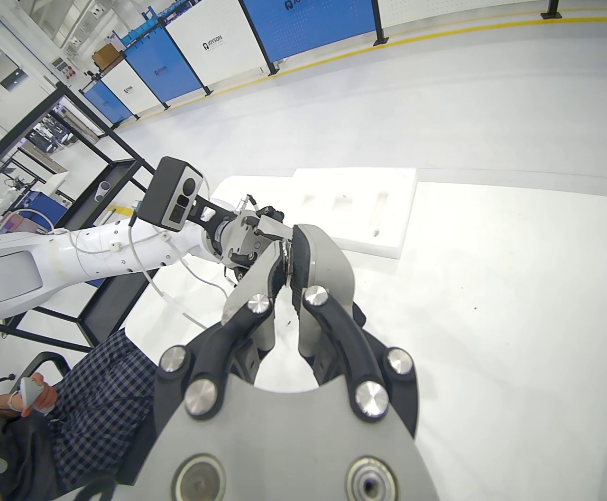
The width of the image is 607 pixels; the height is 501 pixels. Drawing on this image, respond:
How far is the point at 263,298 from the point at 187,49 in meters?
4.385

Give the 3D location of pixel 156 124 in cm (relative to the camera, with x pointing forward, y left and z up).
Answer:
(391.1, 247.0, 208.0)

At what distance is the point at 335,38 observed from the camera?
2.408 m

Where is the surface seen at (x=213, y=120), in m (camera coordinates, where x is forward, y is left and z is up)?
(2.900, 1.064, 1.579)

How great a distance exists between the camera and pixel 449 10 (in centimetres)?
185.1

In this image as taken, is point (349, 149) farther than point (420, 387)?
Yes

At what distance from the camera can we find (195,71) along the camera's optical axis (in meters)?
3.358

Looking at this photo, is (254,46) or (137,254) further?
(254,46)

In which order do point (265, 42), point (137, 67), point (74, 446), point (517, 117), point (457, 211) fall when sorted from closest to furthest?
point (457, 211) → point (74, 446) → point (517, 117) → point (265, 42) → point (137, 67)

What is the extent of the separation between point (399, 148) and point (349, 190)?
3.654 feet

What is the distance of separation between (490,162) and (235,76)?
372.5 cm

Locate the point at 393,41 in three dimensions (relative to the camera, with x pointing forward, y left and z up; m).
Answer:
(2.184, -1.029, 2.078)

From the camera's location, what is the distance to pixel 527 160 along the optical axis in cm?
101.8

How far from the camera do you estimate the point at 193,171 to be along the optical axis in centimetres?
22.4

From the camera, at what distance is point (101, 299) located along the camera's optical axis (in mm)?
1105

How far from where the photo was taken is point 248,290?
9.3 cm

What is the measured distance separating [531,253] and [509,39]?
2405mm

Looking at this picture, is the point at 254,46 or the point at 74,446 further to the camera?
the point at 254,46

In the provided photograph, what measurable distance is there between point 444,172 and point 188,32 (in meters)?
3.756

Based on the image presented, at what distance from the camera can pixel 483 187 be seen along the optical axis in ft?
1.438

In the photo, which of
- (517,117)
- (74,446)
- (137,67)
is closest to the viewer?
(74,446)

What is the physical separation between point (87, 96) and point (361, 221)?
21.039ft

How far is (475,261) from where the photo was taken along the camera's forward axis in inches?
14.77
